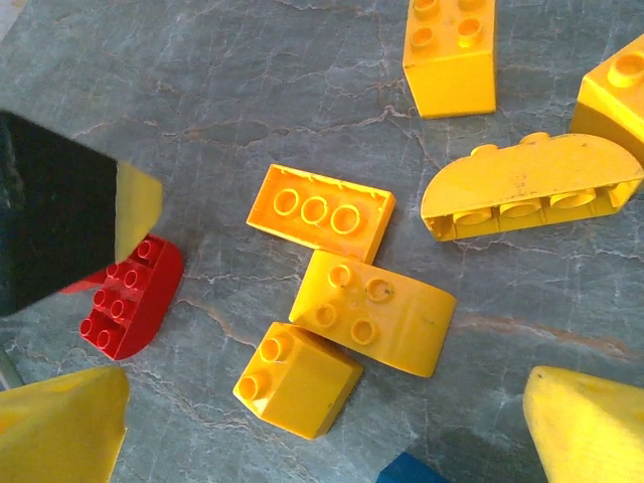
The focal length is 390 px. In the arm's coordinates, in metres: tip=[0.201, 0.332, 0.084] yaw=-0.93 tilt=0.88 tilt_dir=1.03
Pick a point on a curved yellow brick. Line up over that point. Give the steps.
Curved yellow brick: pixel (375, 312)
Going straight down, the gripper lands at: (401, 382)
Error right in the image ≈ -0.002 m
Error up in the image ≈ 0.024 m
Image right, in the arm's axes = (cos(yaw), sin(yaw)) = (cos(-0.93), sin(-0.93)) = (0.598, -0.802)
Image up, in the arm's axes = (-sin(yaw), cos(yaw)) = (0.802, 0.598)
Move = error right × image right + error up × image up = -0.002 × (0.598, -0.802) + 0.024 × (0.802, 0.598) = (0.018, 0.016) m
Goal = tip + move = (0.201, 0.332) + (0.018, 0.016) = (0.219, 0.348) m
Distance to move = √(0.018² + 0.016²) = 0.024 m
Lined up already (within 0.02 m)? 0.024 ≥ 0.02, so no
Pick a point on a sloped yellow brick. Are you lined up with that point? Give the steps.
Sloped yellow brick: pixel (297, 377)
Going straight down, the gripper lands at: (401, 382)
Error right in the image ≈ -0.031 m
Error up in the image ≈ 0.002 m
Image right, in the arm's axes = (cos(yaw), sin(yaw)) = (cos(-0.93), sin(-0.93)) = (0.598, -0.802)
Image up, in the arm's axes = (-sin(yaw), cos(yaw)) = (0.802, 0.598)
Move = error right × image right + error up × image up = -0.031 × (0.598, -0.802) + 0.002 × (0.802, 0.598) = (-0.017, 0.026) m
Goal = tip + move = (0.201, 0.332) + (-0.017, 0.026) = (0.184, 0.358) m
Distance to move = √((-0.017)² + 0.026²) = 0.031 m
Lined up (within 0.02 m)? 0.031 ≥ 0.02, so no
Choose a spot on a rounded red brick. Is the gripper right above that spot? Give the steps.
Rounded red brick: pixel (131, 297)
Going straight down, the gripper lands at: (401, 382)
Error right in the image ≈ -0.130 m
Error up in the image ≈ 0.040 m
Image right, in the arm's axes = (cos(yaw), sin(yaw)) = (cos(-0.93), sin(-0.93)) = (0.598, -0.802)
Image up, in the arm's axes = (-sin(yaw), cos(yaw)) = (0.802, 0.598)
Move = error right × image right + error up × image up = -0.130 × (0.598, -0.802) + 0.040 × (0.802, 0.598) = (-0.046, 0.128) m
Goal = tip + move = (0.201, 0.332) + (-0.046, 0.128) = (0.155, 0.460) m
Distance to move = √((-0.046)² + 0.128²) = 0.136 m
Lined up (within 0.02 m)? 0.136 ≥ 0.02, so no
